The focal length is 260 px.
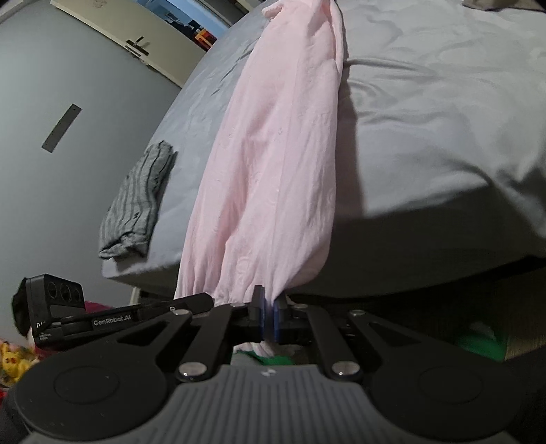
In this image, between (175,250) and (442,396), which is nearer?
(442,396)

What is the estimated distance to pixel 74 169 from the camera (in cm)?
135.5

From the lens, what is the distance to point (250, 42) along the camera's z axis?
0.744 m

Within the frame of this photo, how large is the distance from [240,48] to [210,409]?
1004 mm

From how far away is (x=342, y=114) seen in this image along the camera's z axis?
0.247m

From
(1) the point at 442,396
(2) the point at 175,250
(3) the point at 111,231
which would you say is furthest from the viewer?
(3) the point at 111,231

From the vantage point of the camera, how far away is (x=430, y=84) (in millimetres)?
190

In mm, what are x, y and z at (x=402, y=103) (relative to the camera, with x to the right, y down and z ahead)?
(122, -113, 205)

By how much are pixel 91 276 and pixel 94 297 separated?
14.1 centimetres

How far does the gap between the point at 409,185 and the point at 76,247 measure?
1789mm

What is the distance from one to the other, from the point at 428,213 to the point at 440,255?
0.081 metres

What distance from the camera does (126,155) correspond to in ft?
5.511

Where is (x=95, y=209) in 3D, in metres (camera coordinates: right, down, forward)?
(-1.197, -0.091, 1.451)

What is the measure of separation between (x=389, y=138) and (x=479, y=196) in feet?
0.302

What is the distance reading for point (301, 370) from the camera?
5.6 cm

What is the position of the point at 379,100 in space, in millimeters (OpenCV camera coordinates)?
(107, -123, 225)

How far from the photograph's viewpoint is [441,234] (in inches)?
7.87

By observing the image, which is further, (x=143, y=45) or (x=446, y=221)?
(x=143, y=45)

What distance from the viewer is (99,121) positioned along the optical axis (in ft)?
4.962

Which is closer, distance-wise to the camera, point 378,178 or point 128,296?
point 378,178

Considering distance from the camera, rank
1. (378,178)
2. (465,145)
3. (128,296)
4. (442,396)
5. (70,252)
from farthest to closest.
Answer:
(128,296)
(70,252)
(378,178)
(465,145)
(442,396)

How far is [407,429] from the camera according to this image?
34 mm

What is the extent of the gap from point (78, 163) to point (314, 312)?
75.34 inches
